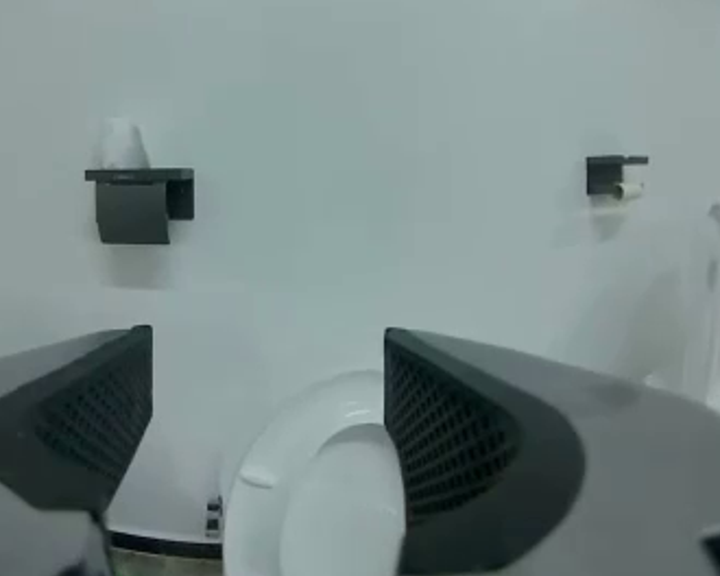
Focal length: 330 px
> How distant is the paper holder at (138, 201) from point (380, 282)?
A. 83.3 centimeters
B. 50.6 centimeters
B.
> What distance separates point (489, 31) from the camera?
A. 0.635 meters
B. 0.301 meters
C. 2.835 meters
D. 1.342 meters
A.
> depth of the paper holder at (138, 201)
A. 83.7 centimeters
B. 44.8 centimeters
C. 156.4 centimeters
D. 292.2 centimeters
B.
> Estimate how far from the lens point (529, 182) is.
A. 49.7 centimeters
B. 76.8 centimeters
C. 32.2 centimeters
B.
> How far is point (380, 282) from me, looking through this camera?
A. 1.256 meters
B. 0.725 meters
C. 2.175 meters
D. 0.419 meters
B.
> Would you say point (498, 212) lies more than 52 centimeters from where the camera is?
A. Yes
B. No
A.
